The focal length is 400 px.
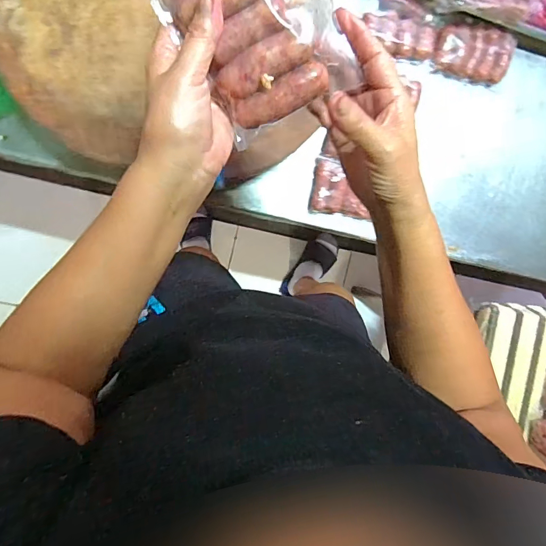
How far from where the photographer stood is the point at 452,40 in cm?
60.6

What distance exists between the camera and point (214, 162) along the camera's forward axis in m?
0.292

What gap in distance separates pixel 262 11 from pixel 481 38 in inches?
21.19

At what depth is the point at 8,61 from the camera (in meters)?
0.496

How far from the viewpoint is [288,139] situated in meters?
0.553

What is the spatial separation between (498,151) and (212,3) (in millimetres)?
624

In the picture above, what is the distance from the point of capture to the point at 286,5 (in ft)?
0.872

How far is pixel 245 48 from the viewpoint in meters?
0.274

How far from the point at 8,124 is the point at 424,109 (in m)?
0.667

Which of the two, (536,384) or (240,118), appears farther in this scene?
(536,384)

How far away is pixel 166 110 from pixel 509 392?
2.311 feet

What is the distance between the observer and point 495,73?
62.5 cm

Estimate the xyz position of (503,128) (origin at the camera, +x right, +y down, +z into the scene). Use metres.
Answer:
(0.412, -0.260, 0.668)

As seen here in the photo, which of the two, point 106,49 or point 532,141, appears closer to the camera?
point 106,49

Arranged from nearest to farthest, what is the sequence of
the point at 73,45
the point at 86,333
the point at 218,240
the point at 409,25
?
the point at 86,333 → the point at 73,45 → the point at 409,25 → the point at 218,240

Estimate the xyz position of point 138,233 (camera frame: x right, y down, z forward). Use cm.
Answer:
(-9.5, -3.0, 29.1)

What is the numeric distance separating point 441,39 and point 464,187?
0.845ft

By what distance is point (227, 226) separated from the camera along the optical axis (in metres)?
1.297

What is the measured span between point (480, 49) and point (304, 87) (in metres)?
0.517

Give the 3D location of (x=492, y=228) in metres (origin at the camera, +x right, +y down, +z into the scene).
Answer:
(0.401, -0.084, 0.706)

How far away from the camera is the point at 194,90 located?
0.258 m

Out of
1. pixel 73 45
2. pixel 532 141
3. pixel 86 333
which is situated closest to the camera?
pixel 86 333

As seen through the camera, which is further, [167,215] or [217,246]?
[217,246]
